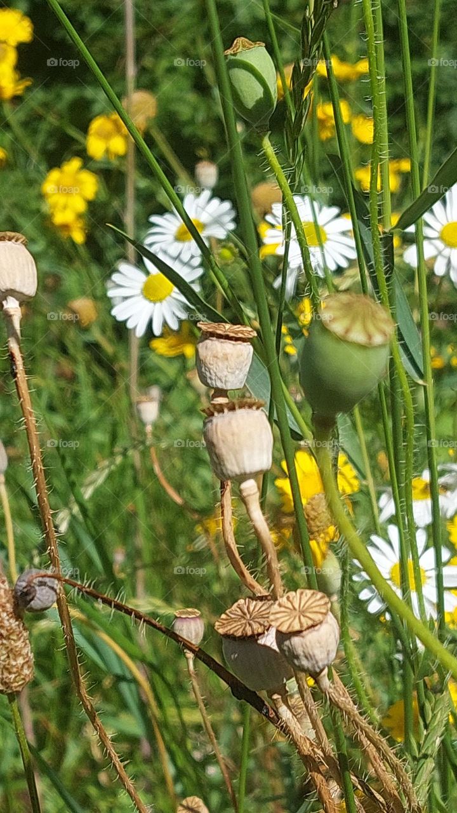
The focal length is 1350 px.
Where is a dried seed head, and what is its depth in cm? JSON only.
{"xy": [306, 632], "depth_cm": 21.8}
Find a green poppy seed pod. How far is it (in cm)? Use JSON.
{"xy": [344, 354], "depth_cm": 21.6}
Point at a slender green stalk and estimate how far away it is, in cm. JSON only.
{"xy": [344, 162], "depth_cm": 27.8}
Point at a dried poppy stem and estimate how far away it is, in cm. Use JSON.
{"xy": [262, 533], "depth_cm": 23.3}
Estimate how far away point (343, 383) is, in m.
0.22
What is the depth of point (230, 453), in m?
0.23
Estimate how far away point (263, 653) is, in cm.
23.5
